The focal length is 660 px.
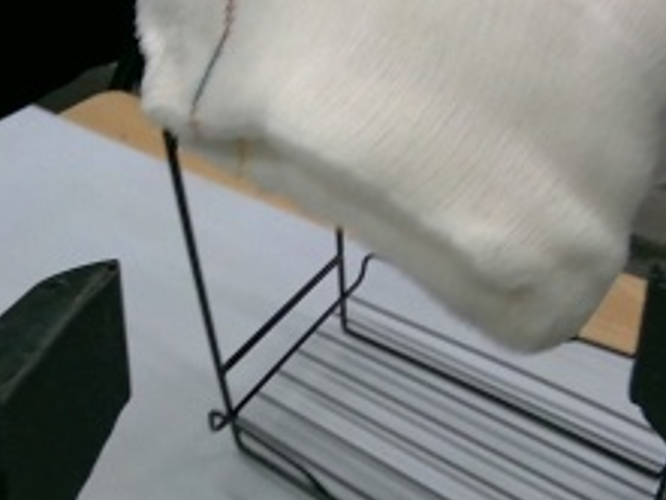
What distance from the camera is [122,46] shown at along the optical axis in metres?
1.719

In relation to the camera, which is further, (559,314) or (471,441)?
(471,441)

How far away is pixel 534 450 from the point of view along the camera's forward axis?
353mm

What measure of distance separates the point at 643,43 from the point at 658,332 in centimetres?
5.7

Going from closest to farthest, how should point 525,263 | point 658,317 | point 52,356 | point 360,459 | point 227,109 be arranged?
point 52,356, point 658,317, point 525,263, point 227,109, point 360,459

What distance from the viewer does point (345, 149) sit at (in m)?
0.135

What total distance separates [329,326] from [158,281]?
13.2cm

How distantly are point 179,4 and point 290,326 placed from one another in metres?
0.276

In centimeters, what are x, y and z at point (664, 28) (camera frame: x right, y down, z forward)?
(6.0, -4.0, 12.0)

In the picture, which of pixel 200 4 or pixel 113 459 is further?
pixel 113 459

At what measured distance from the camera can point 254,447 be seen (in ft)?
1.186

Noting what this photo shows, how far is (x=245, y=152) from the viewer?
6.54 inches

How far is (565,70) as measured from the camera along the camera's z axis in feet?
0.404

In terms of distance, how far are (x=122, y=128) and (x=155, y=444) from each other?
40.7 cm

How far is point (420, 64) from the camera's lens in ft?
0.437

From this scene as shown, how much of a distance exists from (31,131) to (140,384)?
1.189 feet

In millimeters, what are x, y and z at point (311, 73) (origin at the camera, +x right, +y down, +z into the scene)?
(-5, -39, 144)

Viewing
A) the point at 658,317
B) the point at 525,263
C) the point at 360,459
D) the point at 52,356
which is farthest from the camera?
the point at 360,459

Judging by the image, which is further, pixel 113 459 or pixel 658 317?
pixel 113 459

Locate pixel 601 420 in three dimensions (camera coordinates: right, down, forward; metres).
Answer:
(0.149, 0.095, 0.366)

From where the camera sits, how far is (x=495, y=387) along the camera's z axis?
0.384 meters

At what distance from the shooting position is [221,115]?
0.164 metres

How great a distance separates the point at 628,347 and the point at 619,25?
33.9 centimetres
